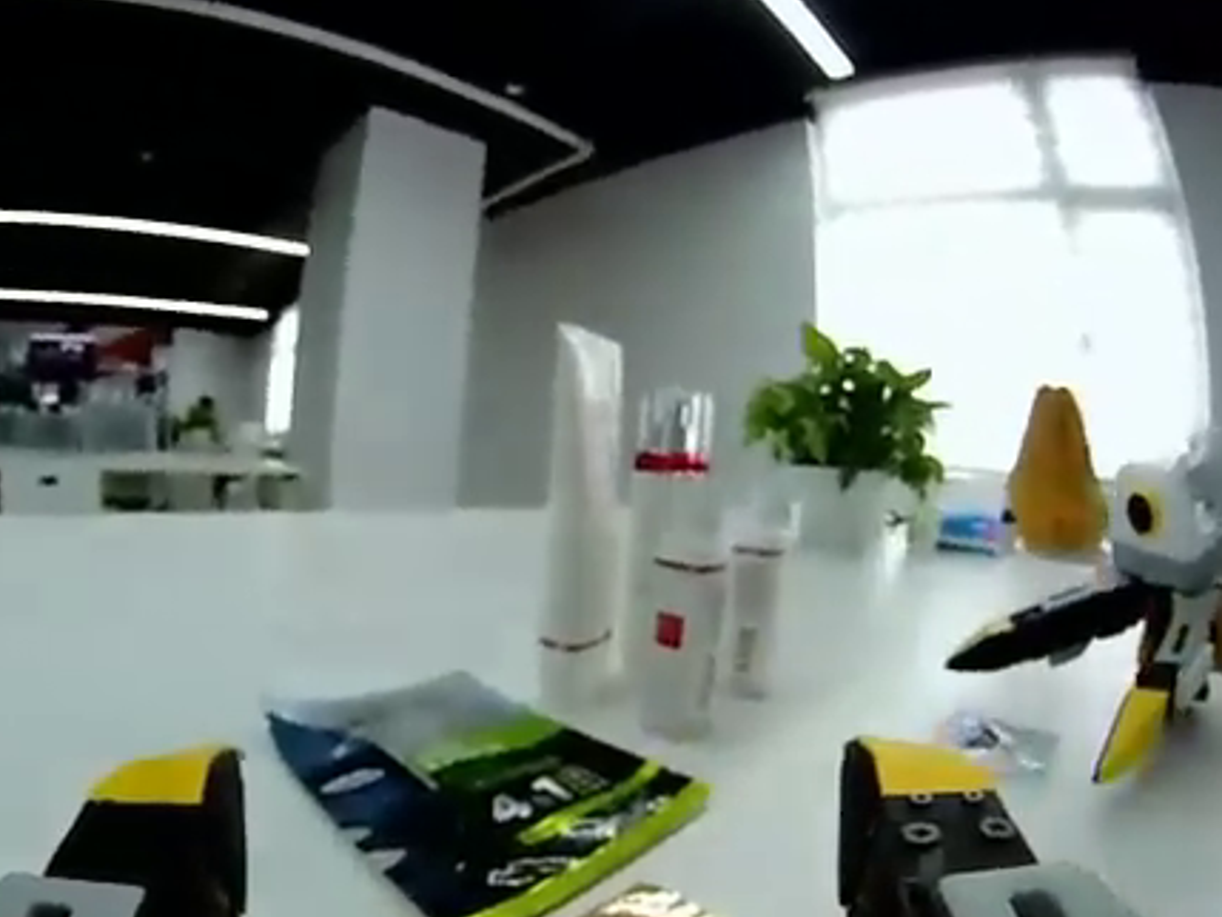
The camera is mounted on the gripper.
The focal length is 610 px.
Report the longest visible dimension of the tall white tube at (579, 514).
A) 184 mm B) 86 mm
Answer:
A)
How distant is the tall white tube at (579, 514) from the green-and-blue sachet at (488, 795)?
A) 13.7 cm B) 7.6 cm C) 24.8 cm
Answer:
A)
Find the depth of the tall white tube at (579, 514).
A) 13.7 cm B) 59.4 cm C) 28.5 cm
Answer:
C)
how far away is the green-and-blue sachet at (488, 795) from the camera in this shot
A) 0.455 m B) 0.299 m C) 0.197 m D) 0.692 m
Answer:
C)
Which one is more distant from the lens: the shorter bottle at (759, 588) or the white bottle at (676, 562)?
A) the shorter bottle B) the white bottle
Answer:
A)
